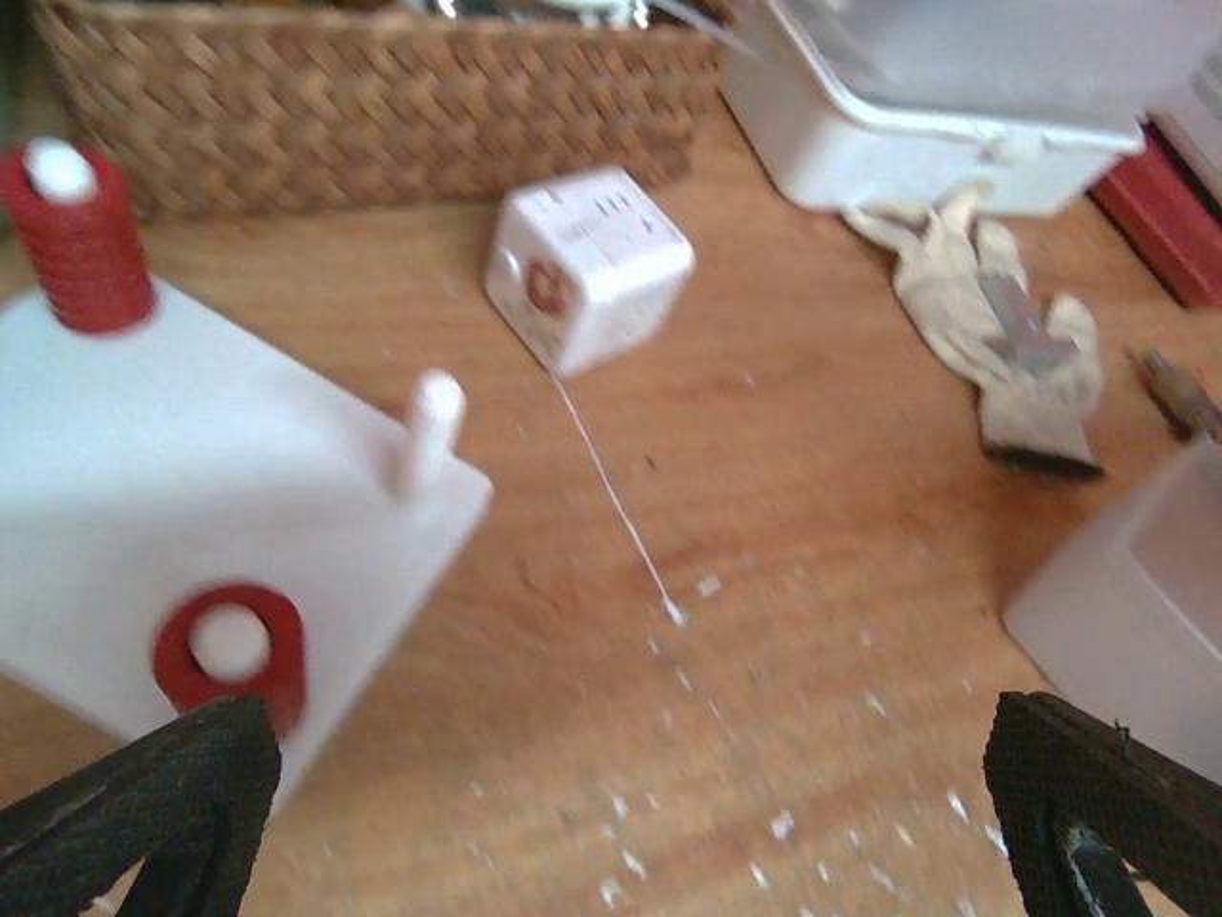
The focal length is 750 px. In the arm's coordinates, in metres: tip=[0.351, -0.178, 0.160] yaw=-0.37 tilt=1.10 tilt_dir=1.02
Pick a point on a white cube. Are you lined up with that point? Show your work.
White cube: at (587, 272)
Going straight down, the gripper lands at: (464, 872)
Error right in the picture ≈ 0.011 m
Error up in the picture ≈ 0.184 m
Picture right, in the arm's axes = (cos(yaw), sin(yaw)) = (cos(-0.37), sin(-0.37)) = (0.932, -0.362)
Picture up, in the arm's axes = (-sin(yaw), cos(yaw)) = (0.362, 0.932)
Move = error right * picture right + error up * picture up = 0.011 * (0.932, -0.362) + 0.184 * (0.362, 0.932) = (0.077, 0.168) m
New position = tip + move = (0.351, -0.178) + (0.077, 0.168) = (0.428, -0.010) m
Distance to move = sqrt(0.077^2 + 0.168^2) = 0.185 m
Lined up (within 0.02 m)? 0.185 >= 0.02, so no
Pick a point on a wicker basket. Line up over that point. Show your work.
Wicker basket: at (231, 109)
Going straight down, the gripper lands at: (464, 872)
Error right in the picture ≈ -0.118 m
Error up in the picture ≈ 0.219 m
Picture right, in the arm's axes = (cos(yaw), sin(yaw)) = (cos(-0.37), sin(-0.37)) = (0.932, -0.362)
Picture up, in the arm's axes = (-sin(yaw), cos(yaw)) = (0.362, 0.932)
Move = error right * picture right + error up * picture up = -0.118 * (0.932, -0.362) + 0.219 * (0.362, 0.932) = (-0.031, 0.247) m
New position = tip + move = (0.351, -0.178) + (-0.031, 0.247) = (0.320, 0.069) m
Distance to move = sqrt((-0.031)^2 + 0.247^2) = 0.249 m
Lined up before the move (within 0.02 m)? 0.249 >= 0.02, so no
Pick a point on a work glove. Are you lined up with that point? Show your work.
Work glove: at (1041, 386)
Going straight down, the gripper lands at: (464, 872)
Error right in the picture ≈ 0.282 m
Error up in the picture ≈ 0.247 m
Picture right, in the arm's axes = (cos(yaw), sin(yaw)) = (cos(-0.37), sin(-0.37)) = (0.932, -0.362)
Picture up, in the arm's axes = (-sin(yaw), cos(yaw)) = (0.362, 0.932)
Move = error right * picture right + error up * picture up = 0.282 * (0.932, -0.362) + 0.247 * (0.362, 0.932) = (0.352, 0.128) m
New position = tip + move = (0.351, -0.178) + (0.352, 0.128) = (0.703, -0.050) m
Distance to move = sqrt(0.352^2 + 0.128^2) = 0.375 m
Lined up (within 0.02 m)? 0.375 >= 0.02, so no
